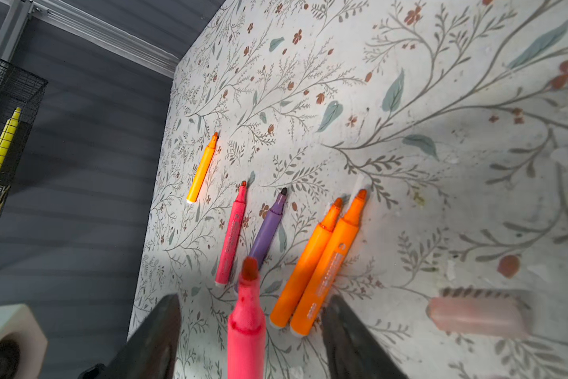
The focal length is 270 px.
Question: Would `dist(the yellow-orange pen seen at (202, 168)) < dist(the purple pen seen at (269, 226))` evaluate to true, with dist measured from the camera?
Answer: No.

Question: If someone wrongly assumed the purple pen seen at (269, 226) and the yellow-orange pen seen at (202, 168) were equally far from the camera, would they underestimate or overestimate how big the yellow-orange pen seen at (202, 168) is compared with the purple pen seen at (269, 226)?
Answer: Underestimate.

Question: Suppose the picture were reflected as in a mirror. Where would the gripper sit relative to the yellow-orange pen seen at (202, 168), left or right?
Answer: Left.

